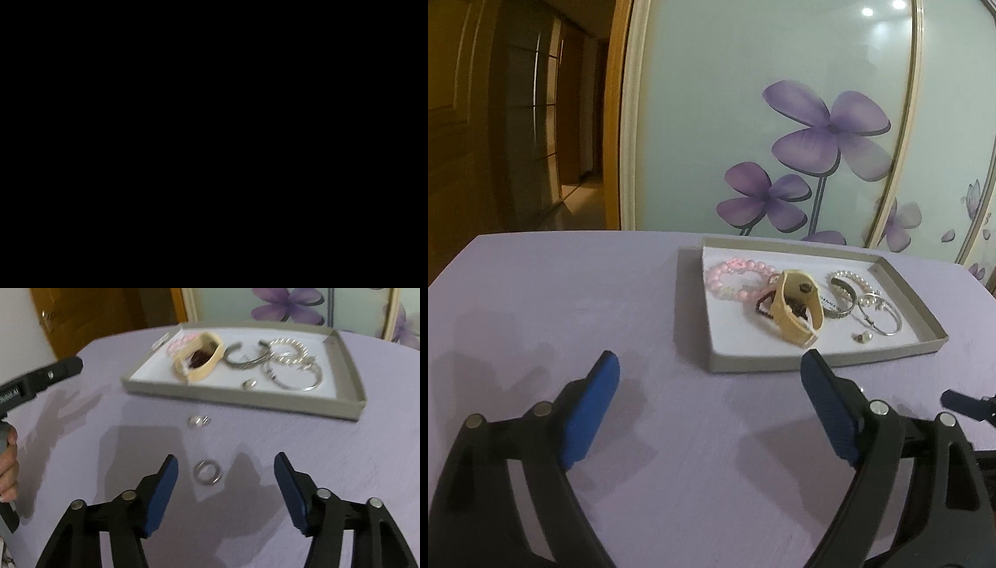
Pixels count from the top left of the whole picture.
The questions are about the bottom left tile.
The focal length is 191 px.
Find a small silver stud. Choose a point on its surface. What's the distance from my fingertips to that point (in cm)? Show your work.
Where the fingertips would meet: at (228, 460), depth ~ 12.9 cm
Small silver stud: at (198, 421), depth ~ 18.6 cm
Ahead = object depth - fingertip depth = 18.6 - 12.9 = 5.7 cm
Right of the fingertips ~ -2.9 cm
Down from the fingertips ~ -2.4 cm
Straight-line distance = sqrt(ahead**2 + right**2 + down**2) = sqrt(5.7**2 + (-2.9)**2 + (-2.4)**2) = 6.8 cm
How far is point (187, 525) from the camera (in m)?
0.121
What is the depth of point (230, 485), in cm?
14.2
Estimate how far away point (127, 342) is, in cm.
40.8
